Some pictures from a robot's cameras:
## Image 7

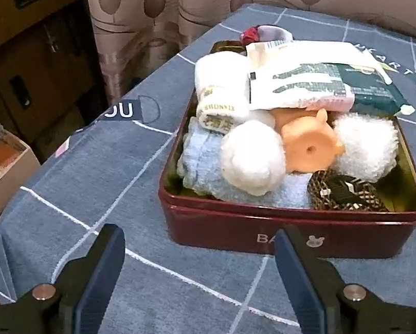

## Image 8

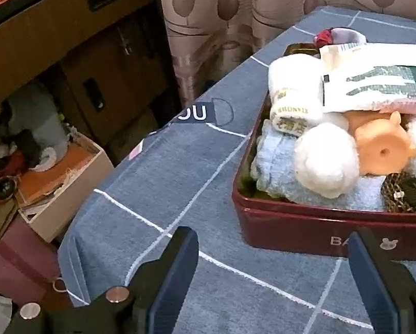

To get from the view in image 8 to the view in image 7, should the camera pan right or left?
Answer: Right
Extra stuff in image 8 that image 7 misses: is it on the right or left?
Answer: Left
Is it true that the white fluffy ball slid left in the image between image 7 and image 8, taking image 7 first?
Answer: No
